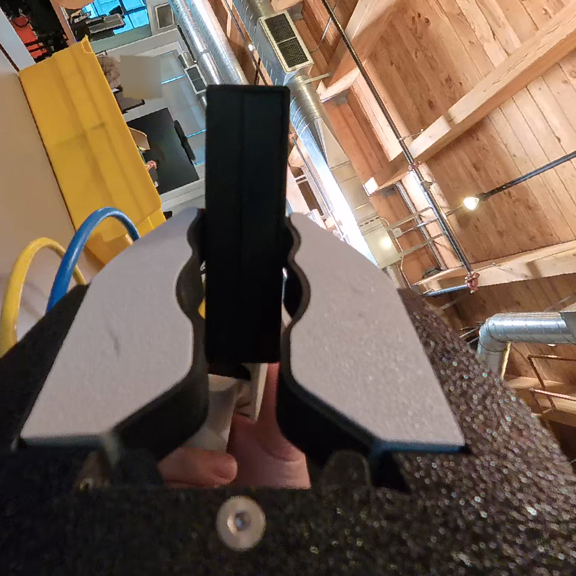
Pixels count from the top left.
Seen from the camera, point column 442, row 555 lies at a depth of 5.2 cm.
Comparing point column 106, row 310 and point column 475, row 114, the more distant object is point column 475, row 114.
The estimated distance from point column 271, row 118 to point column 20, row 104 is 46.8 cm.
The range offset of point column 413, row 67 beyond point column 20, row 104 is 322.5 cm.
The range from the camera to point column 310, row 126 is 407.7 cm.
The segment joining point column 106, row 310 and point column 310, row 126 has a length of 435.3 cm.
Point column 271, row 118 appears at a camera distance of 10.7 cm.
